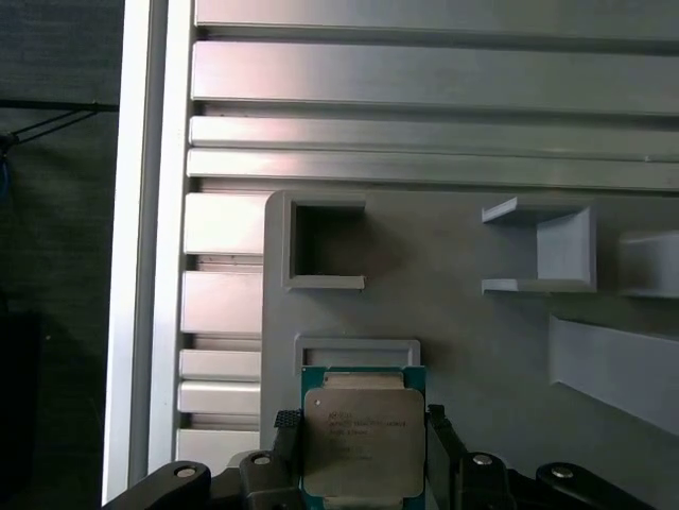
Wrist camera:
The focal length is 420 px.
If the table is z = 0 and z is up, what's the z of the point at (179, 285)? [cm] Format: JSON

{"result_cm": 0.0}

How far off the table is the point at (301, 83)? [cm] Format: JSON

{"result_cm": 0.0}

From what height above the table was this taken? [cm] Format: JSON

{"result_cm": 21.5}

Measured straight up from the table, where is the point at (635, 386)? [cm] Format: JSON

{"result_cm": 6.3}

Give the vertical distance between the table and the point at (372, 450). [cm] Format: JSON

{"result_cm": 6.8}

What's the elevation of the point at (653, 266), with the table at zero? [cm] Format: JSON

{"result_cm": 2.7}

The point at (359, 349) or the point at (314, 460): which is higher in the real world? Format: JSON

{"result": "point at (314, 460)"}

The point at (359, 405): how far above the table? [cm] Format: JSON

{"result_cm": 6.6}

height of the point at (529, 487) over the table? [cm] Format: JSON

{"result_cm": 10.1}

